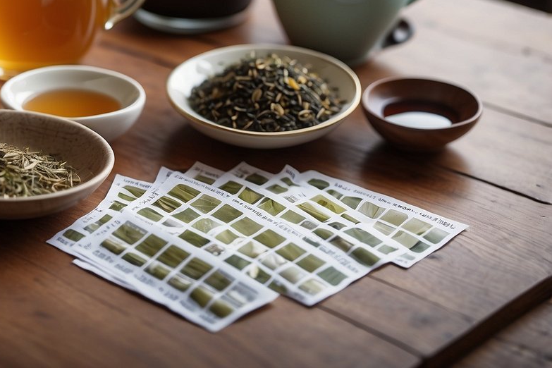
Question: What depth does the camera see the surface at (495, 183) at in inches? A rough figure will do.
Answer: 42

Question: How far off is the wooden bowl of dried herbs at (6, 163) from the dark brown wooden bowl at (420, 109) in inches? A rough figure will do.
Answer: 14

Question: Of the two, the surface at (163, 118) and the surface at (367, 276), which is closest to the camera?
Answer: surface at (367, 276)

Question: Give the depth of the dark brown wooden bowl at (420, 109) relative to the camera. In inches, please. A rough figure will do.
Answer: 45

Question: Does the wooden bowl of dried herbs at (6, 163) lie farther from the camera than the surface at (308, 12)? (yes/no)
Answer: no

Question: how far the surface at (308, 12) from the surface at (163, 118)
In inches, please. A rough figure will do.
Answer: 7

